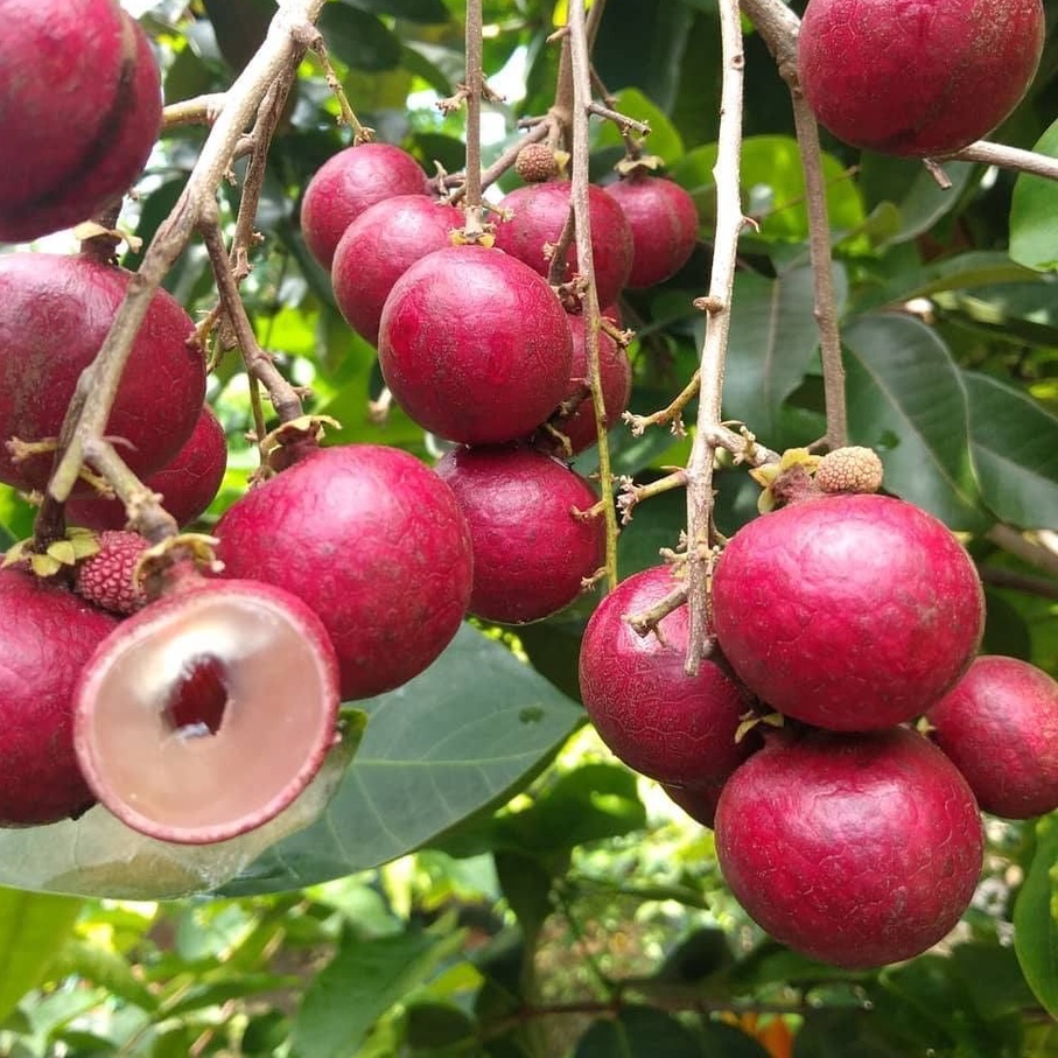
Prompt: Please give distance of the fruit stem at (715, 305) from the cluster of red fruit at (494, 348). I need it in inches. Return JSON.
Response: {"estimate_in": 1}

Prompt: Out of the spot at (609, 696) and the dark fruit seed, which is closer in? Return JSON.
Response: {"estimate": "dark fruit seed"}

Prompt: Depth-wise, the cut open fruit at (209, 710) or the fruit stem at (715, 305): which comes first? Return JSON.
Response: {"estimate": "cut open fruit"}

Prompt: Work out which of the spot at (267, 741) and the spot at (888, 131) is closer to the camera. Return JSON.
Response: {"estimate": "spot at (267, 741)"}

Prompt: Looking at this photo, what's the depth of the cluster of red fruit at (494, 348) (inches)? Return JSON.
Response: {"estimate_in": 8}

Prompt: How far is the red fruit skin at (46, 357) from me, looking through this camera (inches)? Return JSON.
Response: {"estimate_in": 7}

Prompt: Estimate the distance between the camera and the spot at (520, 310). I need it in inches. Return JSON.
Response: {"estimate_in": 8}

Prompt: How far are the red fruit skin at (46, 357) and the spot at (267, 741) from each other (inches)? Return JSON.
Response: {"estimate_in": 2}

